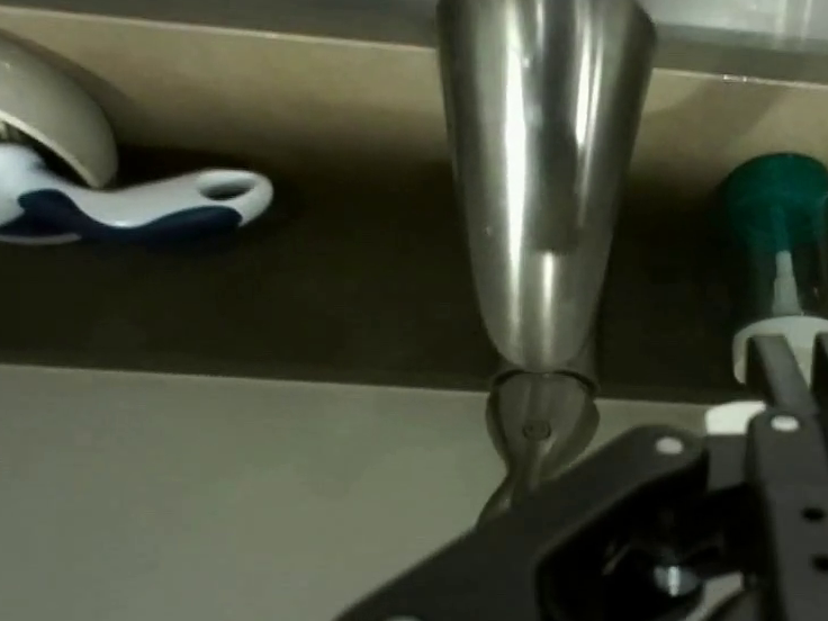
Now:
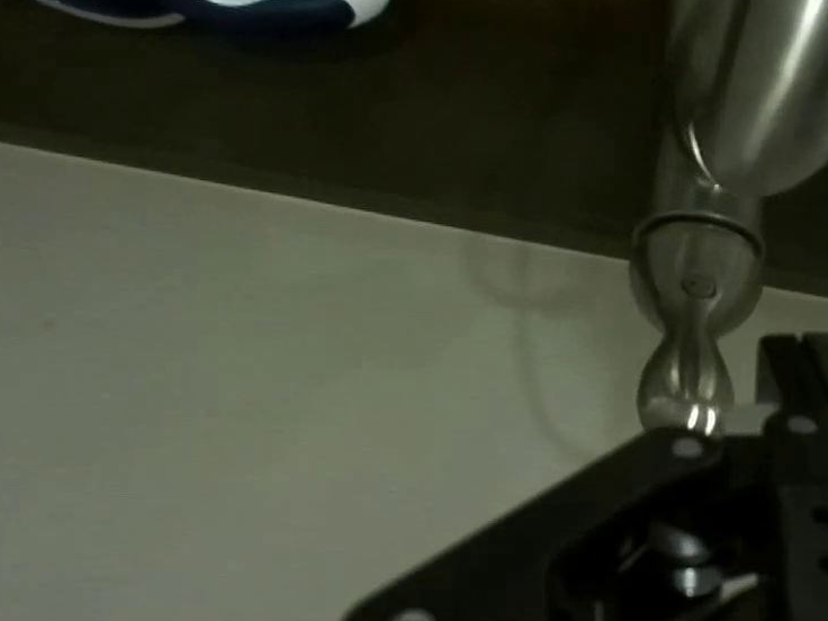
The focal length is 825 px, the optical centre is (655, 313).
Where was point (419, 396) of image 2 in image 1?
[328, 540]
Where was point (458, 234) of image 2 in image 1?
[353, 389]
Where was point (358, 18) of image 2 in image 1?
[244, 219]
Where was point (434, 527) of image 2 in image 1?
out of view
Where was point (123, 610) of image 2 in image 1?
out of view
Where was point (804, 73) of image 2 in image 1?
[520, 316]
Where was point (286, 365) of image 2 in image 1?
[205, 528]
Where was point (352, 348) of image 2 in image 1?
[265, 504]
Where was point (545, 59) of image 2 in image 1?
[417, 225]
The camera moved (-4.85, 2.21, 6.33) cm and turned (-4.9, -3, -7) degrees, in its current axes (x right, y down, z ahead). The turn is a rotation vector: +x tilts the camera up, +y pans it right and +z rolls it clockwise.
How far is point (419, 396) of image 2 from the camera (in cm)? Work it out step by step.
In image 1: (328, 540)
Lens distortion: small
Corrected for the turn = (328, 540) rotated by (4.9, 3, 7) degrees = (362, 425)
Disparity in x = 362 − 419 = -57 px
Pixels from centre = 362 − 655 = -293 px
Depth = (focal length × move right − pixels from centre × move ahead) ÷ disparity = (825 × (-4.85) − (-293) × 6.33) ÷ (-57) = (-4001.25 − (-1854.69)) ÷ (-57) = -2146.56 ÷ (-57) = 37.7 cm
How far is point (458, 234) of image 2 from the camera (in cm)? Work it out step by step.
In image 1: (353, 389)
Lens distortion: small
Corrected for the turn = (353, 389) rotated by (4.9, 3, 7) degrees = (399, 284)
Disparity in x = 399 − 458 = -59 px
Pixels from centre = 399 − 655 = -256 px
Depth = (focal length × move right − pixels from centre × move ahead) ÷ disparity = (825 × (-4.85) − (-256) × 6.33) ÷ (-59) = (-4001.25 − (-1620.48)) ÷ (-59) = -2380.77 ÷ (-59) = 40.4 cm
